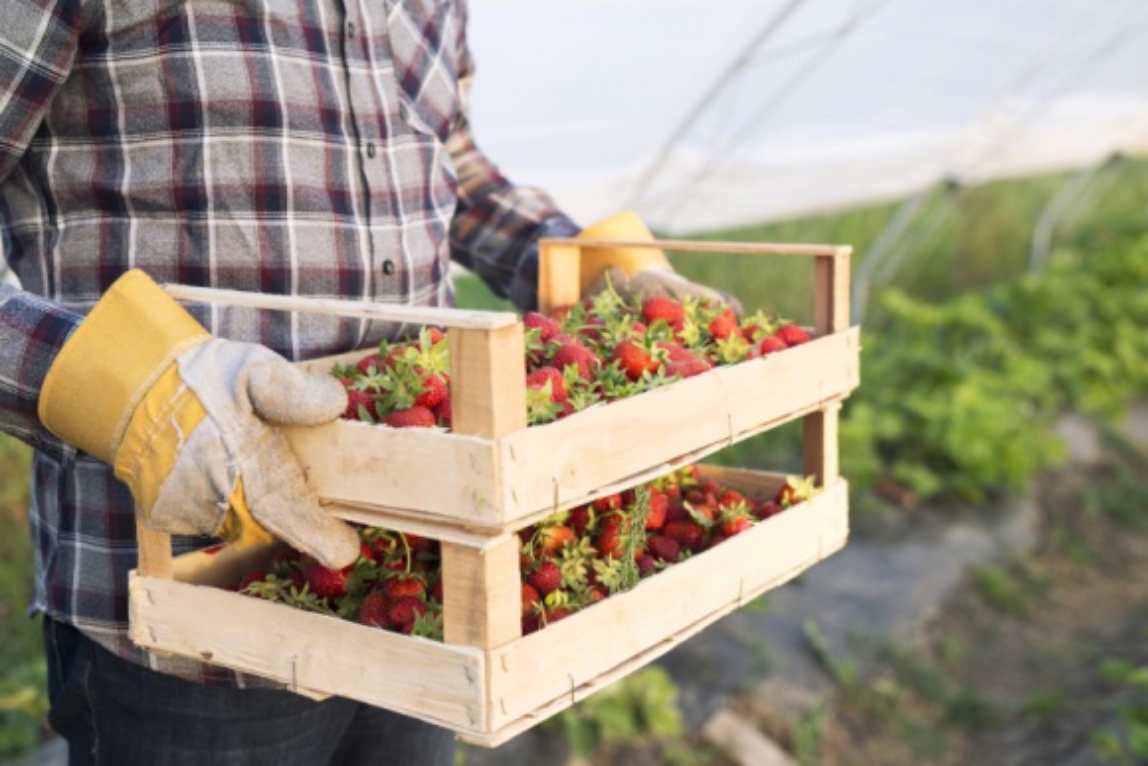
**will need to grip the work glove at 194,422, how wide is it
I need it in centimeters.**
About 12.0 cm

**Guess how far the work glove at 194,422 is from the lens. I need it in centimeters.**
About 128.6 cm

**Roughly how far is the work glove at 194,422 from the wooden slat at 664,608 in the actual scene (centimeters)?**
About 36.9 cm

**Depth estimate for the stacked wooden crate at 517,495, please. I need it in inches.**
About 50.6 in

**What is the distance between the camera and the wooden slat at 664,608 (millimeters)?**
About 1462 mm

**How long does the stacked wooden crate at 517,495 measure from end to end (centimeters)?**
About 48.9 cm

